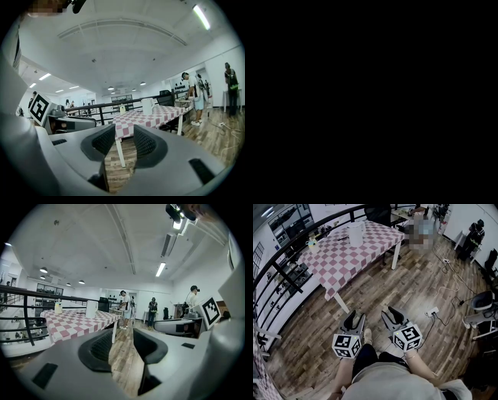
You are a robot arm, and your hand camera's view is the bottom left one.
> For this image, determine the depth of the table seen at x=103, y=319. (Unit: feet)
2.7 feet.
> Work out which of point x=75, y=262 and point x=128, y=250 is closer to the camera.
Point x=128, y=250.
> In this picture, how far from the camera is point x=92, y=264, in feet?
11.4 feet.
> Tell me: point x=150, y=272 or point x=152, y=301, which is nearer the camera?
Point x=152, y=301.
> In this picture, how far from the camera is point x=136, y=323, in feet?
10.3 feet.
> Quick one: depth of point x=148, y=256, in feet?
7.4 feet.
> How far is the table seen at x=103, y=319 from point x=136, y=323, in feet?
9.0 feet.
